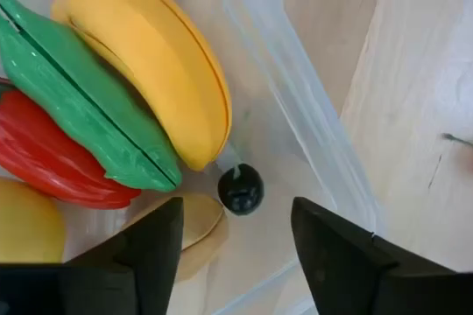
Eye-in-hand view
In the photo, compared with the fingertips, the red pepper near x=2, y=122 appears higher.
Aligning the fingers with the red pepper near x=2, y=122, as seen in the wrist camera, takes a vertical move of 3.3 centimeters up.
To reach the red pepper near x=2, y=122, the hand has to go left.
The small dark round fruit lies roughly 2.4 centimeters from the fingertips.
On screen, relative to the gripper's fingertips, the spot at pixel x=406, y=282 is lower.
